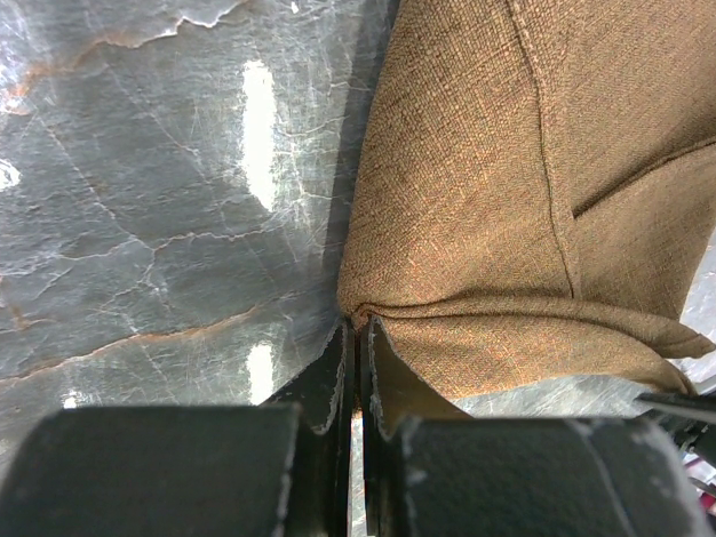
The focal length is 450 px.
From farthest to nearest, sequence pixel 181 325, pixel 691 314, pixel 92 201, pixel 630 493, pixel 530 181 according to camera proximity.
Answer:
pixel 691 314, pixel 530 181, pixel 181 325, pixel 92 201, pixel 630 493

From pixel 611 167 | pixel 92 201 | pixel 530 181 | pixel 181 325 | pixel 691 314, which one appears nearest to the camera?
pixel 92 201

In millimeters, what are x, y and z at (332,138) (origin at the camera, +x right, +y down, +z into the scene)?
(-7, -35, 121)

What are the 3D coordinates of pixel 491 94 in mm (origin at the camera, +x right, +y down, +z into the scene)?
(38, -49, 126)

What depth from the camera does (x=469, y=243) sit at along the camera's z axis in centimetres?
15.5

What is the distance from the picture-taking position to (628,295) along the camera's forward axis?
0.22 metres

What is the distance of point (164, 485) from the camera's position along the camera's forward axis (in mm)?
31

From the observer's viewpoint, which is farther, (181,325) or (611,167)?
(611,167)

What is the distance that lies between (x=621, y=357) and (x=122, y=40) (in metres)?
0.23

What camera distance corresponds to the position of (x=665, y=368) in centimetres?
22.2

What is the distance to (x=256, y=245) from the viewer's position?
0.12 meters

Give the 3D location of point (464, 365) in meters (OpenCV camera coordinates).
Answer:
(0.041, 0.037, 0.171)

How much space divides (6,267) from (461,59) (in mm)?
119

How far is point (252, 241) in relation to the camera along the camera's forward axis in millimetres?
123

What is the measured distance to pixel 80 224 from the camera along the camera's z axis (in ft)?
0.33

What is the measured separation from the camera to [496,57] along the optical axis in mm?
121

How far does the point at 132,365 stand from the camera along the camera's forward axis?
4.84 inches

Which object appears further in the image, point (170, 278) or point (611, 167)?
point (611, 167)

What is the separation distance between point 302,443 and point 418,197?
0.334 ft

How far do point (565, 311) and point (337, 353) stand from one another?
12.4 centimetres

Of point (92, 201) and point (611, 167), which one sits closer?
point (92, 201)

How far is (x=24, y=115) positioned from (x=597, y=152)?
174 millimetres

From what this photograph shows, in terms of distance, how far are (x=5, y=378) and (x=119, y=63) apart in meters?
0.08
